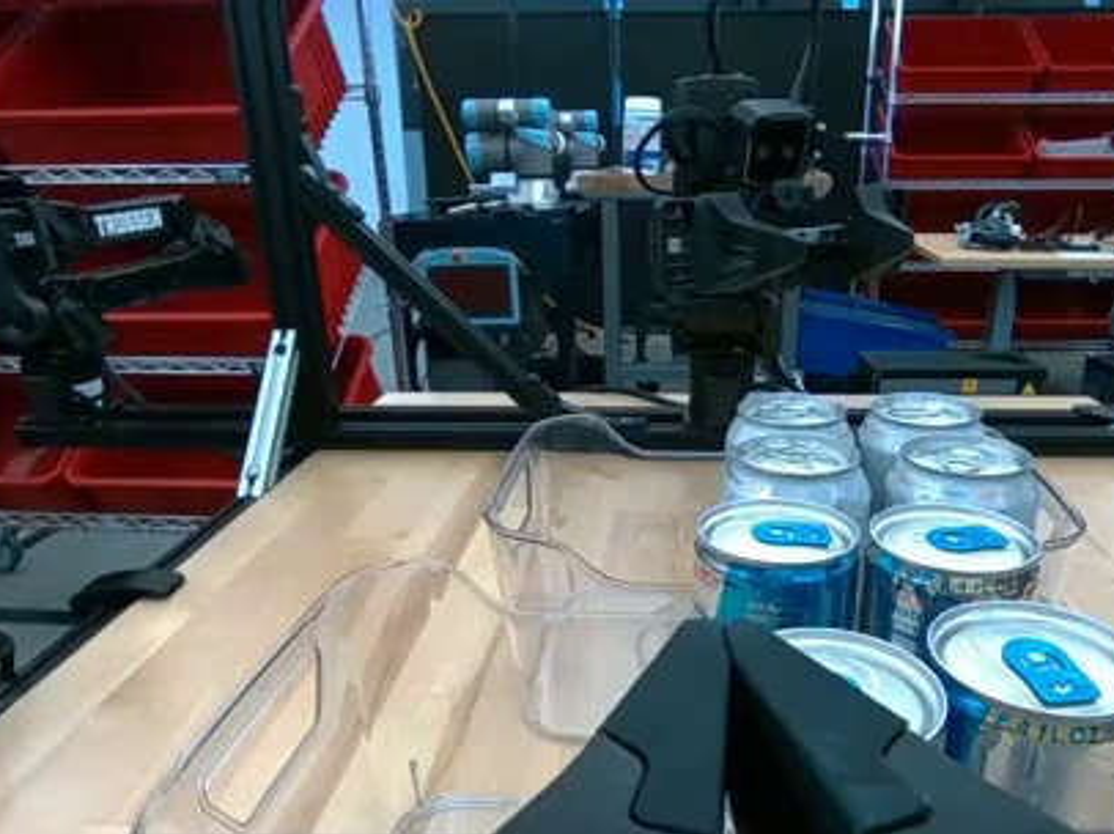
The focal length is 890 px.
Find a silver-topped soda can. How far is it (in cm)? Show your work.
Location: (953, 552)
Edges: (865, 576), (1035, 585)
Size in the image = sqrt((1035 - 865)^2 + (585 - 576)^2) = 170 px
Real size: about 4.9 cm
Distance from the camera = focal length * real size / size in the image = 890 * 4.9 / 170 = 25.7 cm
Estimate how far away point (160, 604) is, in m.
0.533
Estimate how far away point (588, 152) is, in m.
3.192
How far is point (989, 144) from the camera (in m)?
3.520
